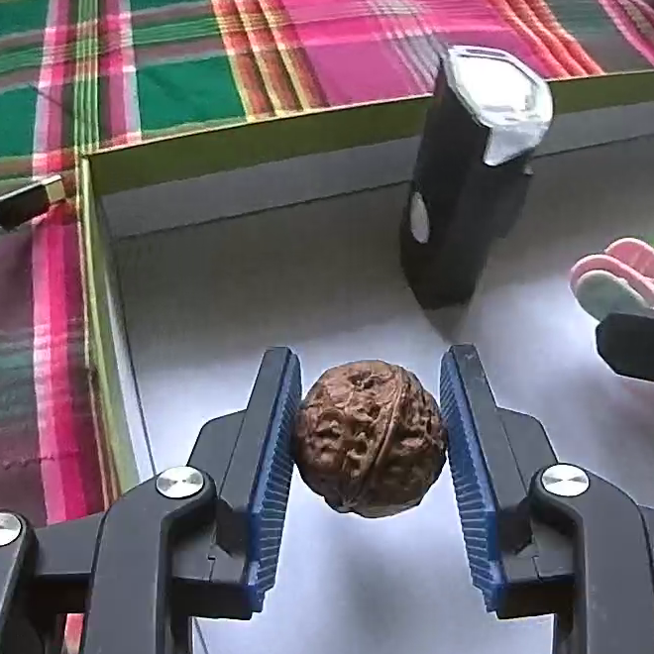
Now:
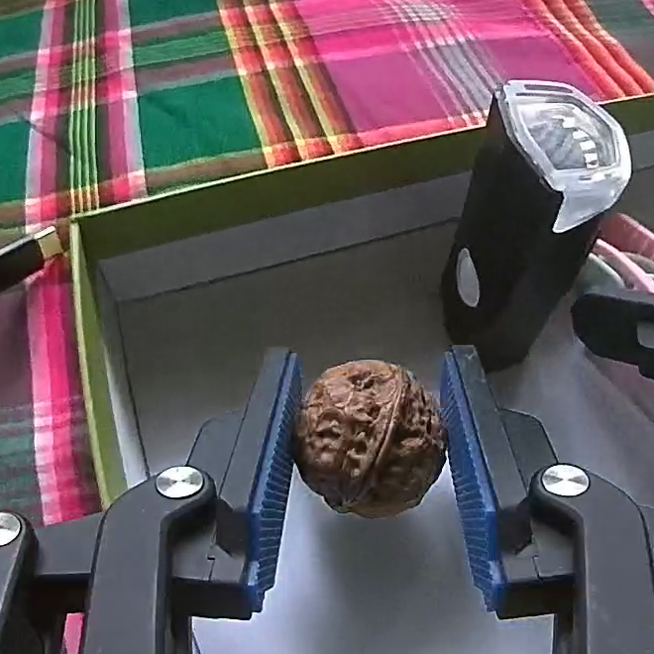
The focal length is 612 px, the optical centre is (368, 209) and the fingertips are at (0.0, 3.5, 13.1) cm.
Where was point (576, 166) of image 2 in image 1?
[503, 108]
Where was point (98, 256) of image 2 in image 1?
[102, 191]
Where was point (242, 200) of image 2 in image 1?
[229, 147]
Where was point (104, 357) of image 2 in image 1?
[105, 281]
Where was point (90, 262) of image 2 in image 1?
[95, 194]
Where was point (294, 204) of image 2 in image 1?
[274, 154]
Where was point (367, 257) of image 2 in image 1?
[337, 207]
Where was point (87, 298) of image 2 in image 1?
[94, 226]
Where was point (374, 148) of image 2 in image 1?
[342, 107]
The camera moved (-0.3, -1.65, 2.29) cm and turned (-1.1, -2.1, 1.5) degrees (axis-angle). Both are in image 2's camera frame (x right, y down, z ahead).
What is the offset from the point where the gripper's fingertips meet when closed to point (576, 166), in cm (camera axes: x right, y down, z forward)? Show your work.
Match in image 1: (503, 108)
Lens distortion: small
With the camera's turn undone = (503, 108) rotated by (1.1, 2.1, -1.5) degrees = (524, 91)
Parallax in y = 91 - 166 = -75 px
Pixels from centre = 91 - 209 = -118 px
Depth = (focal length * move down - pixels from centre * move ahead) / parallax = (612 * (-1.65) - (-118) * 2.29) / (-75) = (-1009.8 - (-270.22)) / (-75) = -739.58 / (-75) = 9.9 cm
Right of the camera = (x - centre x) * depth / focal length = (576 - 368) * 9.9 / 612 = 3.4 cm
Down from the camera = (y - centre y) * depth / focal length = (166 - 209) * 9.9 / 612 = -0.7 cm
Offset = (right, down, depth) - fingertips = (3.4, -0.7, 9.9) - (0.0, 3.5, 13.1) = (3.4, -4.2, -3.2) cm
Is that point where the fingertips would close? no
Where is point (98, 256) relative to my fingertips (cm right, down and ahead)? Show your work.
Match in image 1: (102, 191)
Lens distortion: noticeable, but triangulation still works here
With the camera's turn undone = (102, 191) rotated by (1.1, 2.1, -1.5) degrees = (128, 186)
Parallax in y = 186 - 256 = -70 px
Pixels from centre = 186 - 209 = -23 px
Depth = (focal length * move down - pixels from centre * move ahead) / parallax = (612 * (-1.65) - (-23) * 2.29) / (-70) = (-1009.8 - (-52.67)) / (-70) = -957.13 / (-70) = 13.7 cm
Right of the camera ≈ -6.5 cm
Down from the camera ≈ 1.1 cm
Offset = (right, down, depth) - fingertips = (-6.5, 1.1, 13.7) - (0.0, 3.5, 13.1) = (-6.5, -2.4, 0.6) cm
Is that point where the fingertips would close? no
